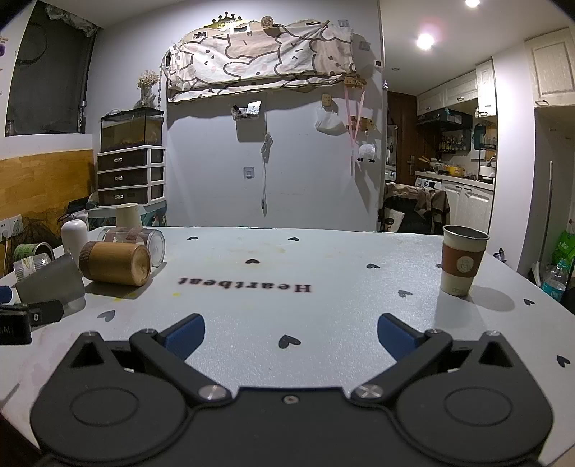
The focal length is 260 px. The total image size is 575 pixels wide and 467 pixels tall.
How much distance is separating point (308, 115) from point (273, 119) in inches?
6.77

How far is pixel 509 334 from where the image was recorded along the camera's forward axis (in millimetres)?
269

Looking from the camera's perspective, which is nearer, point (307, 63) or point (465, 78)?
point (307, 63)

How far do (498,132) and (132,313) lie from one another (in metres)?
2.295

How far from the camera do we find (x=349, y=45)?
1003 mm

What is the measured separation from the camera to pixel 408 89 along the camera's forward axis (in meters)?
2.713

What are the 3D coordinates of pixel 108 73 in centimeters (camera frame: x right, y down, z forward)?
(-115.0, -109.8, 109.3)

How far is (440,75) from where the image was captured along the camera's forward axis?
199.3 centimetres

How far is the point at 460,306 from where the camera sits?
1.152ft

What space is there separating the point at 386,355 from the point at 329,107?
1218mm

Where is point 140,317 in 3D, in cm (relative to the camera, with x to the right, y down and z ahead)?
(-20.8, 9.2, 31.4)

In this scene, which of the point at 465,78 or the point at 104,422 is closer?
the point at 104,422

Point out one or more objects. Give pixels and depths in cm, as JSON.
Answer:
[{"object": "brown sleeve", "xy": [461, 264], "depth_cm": 36.1}]

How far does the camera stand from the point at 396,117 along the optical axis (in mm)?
3052

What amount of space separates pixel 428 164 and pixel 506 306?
3.231m

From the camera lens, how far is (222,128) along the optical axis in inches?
48.35

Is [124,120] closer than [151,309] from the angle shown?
No

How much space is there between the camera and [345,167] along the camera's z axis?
1268 mm
